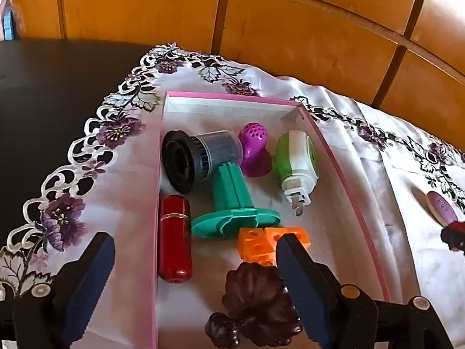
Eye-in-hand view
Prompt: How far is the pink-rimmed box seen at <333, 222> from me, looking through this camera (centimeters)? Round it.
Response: Its depth is about 25 centimeters.

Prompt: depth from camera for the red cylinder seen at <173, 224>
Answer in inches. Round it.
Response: Depth: 8 inches.

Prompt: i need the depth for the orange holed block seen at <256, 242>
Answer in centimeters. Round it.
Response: Maybe 20 centimeters.

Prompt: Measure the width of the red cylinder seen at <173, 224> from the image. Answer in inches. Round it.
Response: I'd say 1 inch.

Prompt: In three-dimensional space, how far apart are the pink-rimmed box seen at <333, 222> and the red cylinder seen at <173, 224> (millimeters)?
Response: The distance is about 166 millimeters.

